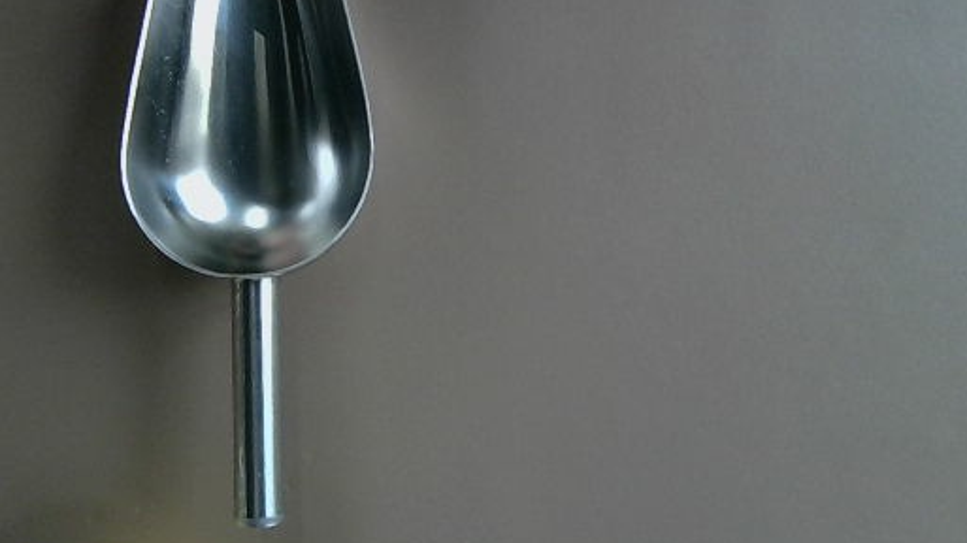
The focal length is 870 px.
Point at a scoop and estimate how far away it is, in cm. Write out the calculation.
Position in the image: (245, 127)
Opposite edges: (128, 202), (338, 237)
Apparent size = sqrt((338 - 128)^2 + (237 - 202)^2) = 213 px
Physical size ≈ 8.1 cm
Depth = focal length * physical size / apparent size = 870 * 8.1 / 213 = 33.1 cm
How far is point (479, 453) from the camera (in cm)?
38.6
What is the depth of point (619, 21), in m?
0.370
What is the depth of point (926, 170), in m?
0.374
